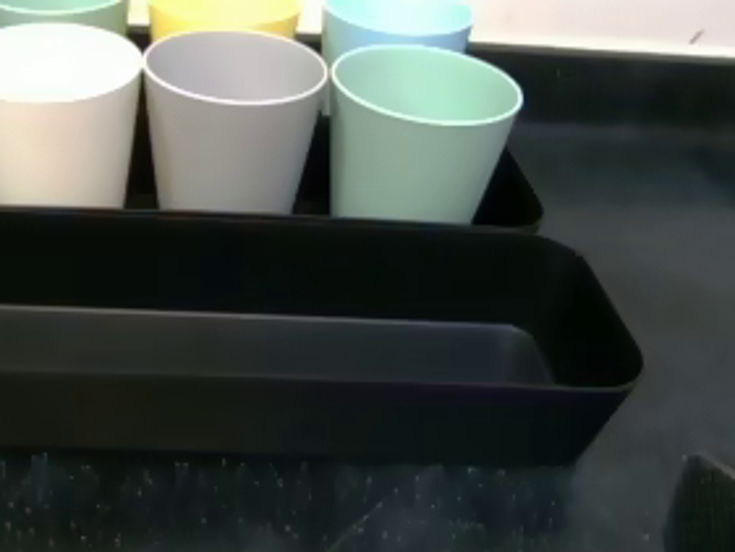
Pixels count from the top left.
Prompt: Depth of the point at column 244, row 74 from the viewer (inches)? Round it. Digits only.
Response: 14

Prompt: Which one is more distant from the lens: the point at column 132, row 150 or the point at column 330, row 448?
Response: point at column 132, row 150

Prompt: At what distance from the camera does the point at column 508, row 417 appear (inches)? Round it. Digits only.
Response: 11

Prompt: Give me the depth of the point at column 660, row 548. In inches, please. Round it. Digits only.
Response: 11

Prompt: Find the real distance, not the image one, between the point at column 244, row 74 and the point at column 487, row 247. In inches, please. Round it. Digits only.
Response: 5

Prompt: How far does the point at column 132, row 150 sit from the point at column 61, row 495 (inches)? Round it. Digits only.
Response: 6

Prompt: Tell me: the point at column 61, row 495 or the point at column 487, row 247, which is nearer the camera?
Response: point at column 61, row 495

